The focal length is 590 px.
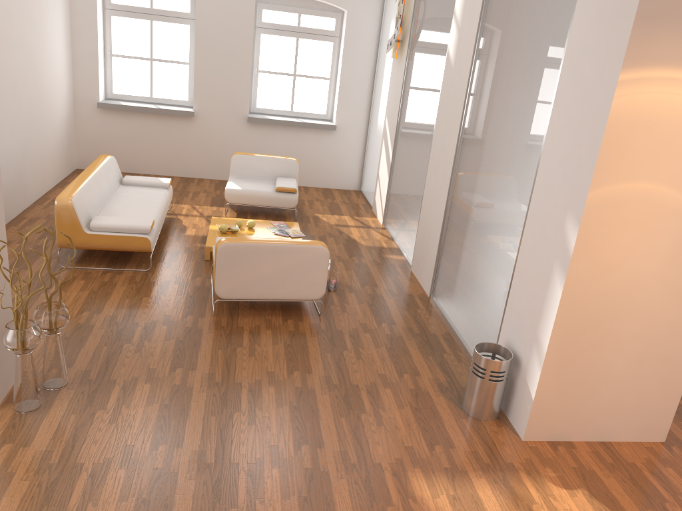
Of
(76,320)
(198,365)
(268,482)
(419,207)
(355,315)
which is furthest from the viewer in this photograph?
(419,207)

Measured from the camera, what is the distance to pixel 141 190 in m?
6.72

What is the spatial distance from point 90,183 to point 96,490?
3634mm

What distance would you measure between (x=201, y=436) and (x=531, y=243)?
2330 millimetres

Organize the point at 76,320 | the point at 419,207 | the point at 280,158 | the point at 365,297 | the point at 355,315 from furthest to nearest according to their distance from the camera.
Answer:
the point at 280,158 > the point at 419,207 > the point at 365,297 > the point at 355,315 > the point at 76,320

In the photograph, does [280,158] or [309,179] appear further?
[309,179]

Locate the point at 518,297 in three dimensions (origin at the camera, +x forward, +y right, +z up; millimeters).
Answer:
(3878, 1165, -278)

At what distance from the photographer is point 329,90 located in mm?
9141

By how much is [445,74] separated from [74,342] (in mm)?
3963

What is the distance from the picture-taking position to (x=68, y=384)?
3722mm

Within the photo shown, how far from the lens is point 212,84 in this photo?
8572mm

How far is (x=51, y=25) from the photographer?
23.9ft

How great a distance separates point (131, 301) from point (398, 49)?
182 inches

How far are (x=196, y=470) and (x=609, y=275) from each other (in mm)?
2526

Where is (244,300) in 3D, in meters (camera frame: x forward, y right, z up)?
(4.79, -0.78, -0.36)

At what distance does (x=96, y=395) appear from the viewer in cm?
365

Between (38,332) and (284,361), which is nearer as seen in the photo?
(38,332)

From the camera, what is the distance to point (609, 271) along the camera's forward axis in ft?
11.0

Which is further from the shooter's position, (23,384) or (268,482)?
(23,384)

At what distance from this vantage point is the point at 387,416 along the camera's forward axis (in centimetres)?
379

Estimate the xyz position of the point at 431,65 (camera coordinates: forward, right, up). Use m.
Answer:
(6.10, 0.94, 1.96)

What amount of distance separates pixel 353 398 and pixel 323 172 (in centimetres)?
579

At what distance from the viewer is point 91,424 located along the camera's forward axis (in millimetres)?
3395
